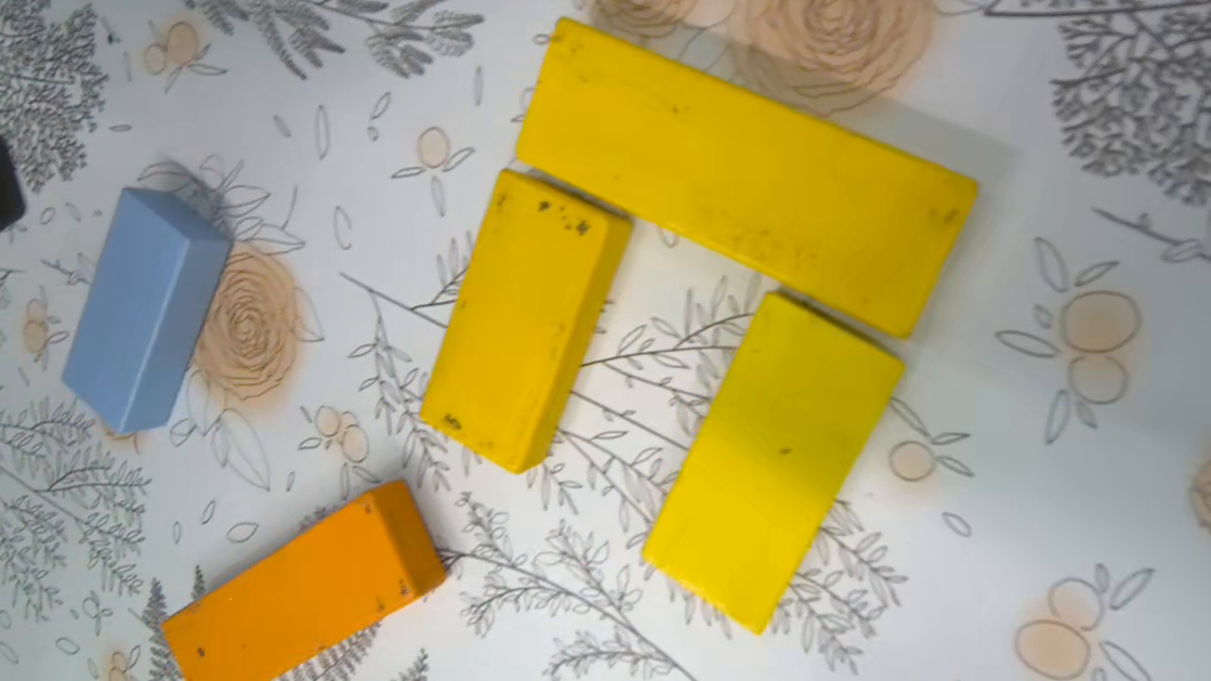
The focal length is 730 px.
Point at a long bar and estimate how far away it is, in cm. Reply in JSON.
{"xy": [748, 174], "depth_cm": 14.3}
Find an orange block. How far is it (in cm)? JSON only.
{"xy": [305, 594], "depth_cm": 19.0}
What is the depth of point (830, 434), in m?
0.14
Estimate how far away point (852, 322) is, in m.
0.15
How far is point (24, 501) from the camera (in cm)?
24.8
